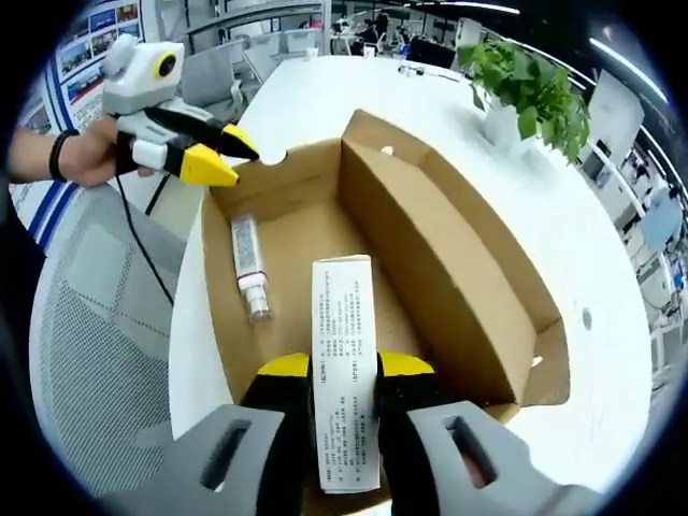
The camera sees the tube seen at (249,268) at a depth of 21 cm.
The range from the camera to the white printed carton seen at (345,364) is 9 cm.
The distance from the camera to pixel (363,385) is 8 cm.
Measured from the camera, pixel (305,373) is 8 cm away.
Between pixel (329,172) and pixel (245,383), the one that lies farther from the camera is pixel (329,172).
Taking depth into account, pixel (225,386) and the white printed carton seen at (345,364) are 16 cm apart.
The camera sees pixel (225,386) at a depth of 17 cm.
